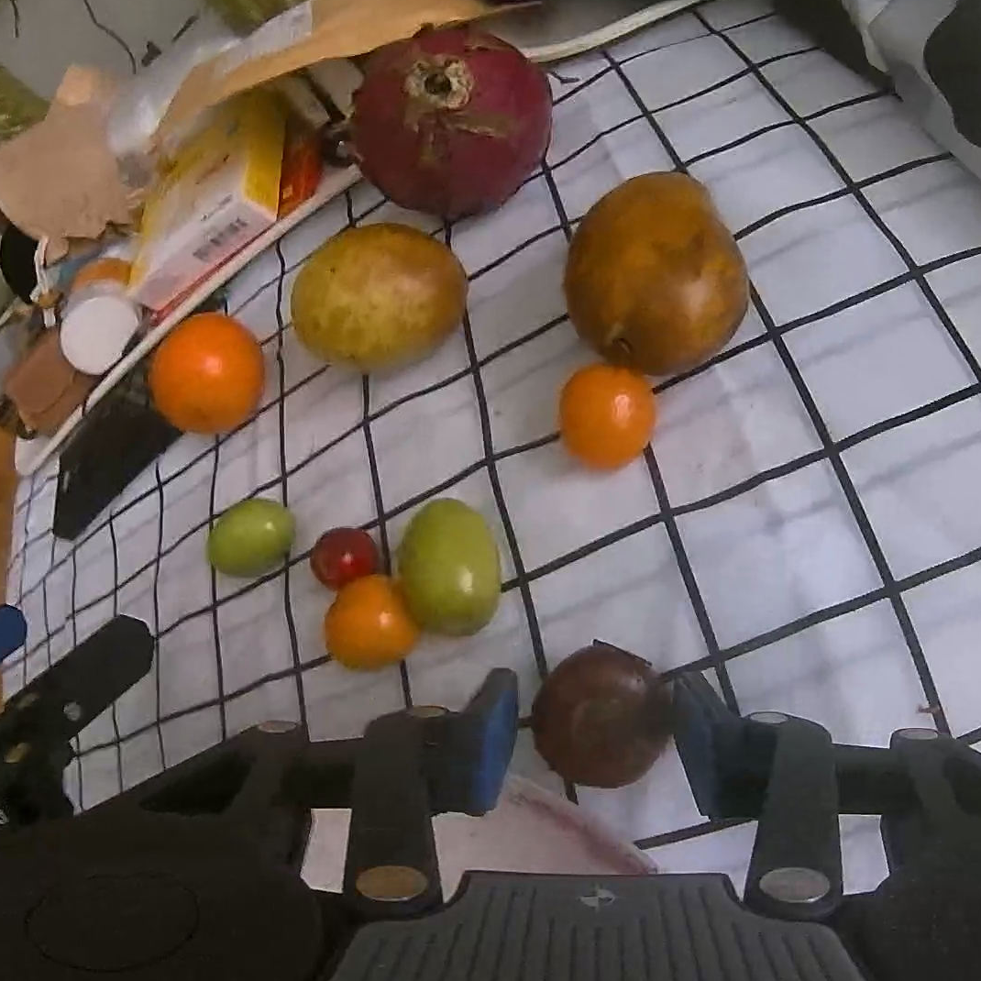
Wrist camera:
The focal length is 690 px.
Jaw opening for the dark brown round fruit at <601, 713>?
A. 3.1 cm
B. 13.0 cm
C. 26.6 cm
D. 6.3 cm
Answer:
A.
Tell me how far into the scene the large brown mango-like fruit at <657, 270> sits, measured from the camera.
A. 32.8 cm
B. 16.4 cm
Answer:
B.
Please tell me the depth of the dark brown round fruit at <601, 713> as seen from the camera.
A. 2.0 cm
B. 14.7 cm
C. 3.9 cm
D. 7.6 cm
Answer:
B.
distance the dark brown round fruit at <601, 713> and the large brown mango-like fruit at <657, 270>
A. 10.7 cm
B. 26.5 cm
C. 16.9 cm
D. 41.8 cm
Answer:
A.
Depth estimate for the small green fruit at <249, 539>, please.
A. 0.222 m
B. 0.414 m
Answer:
A.
